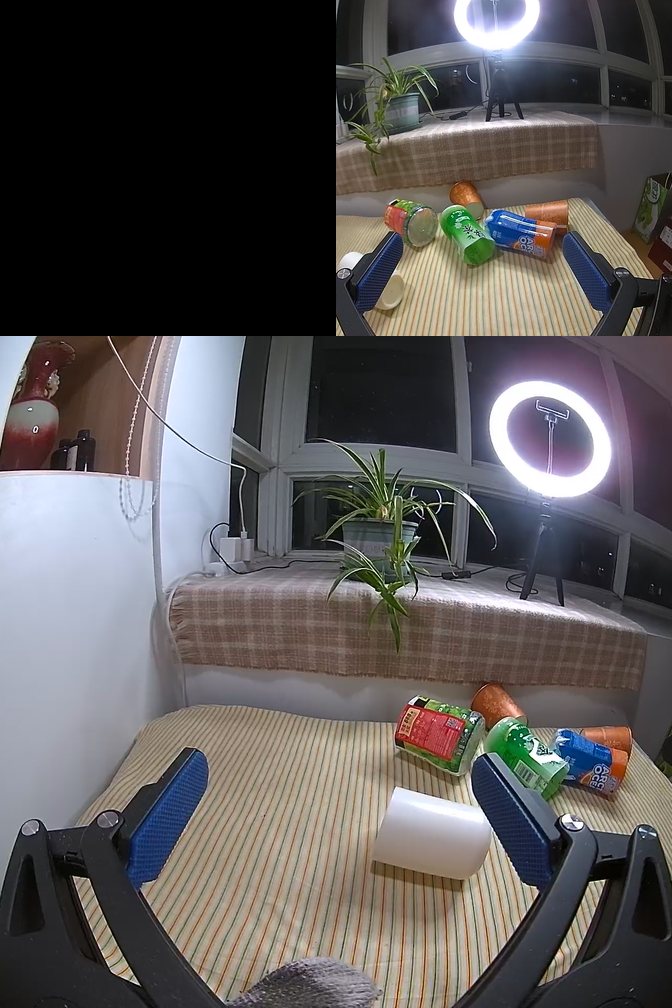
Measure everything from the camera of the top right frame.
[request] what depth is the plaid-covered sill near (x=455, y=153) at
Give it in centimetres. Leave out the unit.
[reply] 43.9
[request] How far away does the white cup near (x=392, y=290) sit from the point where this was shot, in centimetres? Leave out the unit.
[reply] 19.6
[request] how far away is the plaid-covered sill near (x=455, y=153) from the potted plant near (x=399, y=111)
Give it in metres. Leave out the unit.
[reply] 0.246
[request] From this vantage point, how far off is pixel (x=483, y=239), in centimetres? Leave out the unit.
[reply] 28.7
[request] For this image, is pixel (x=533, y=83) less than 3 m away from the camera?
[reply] yes
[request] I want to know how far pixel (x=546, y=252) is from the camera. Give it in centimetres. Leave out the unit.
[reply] 27.8
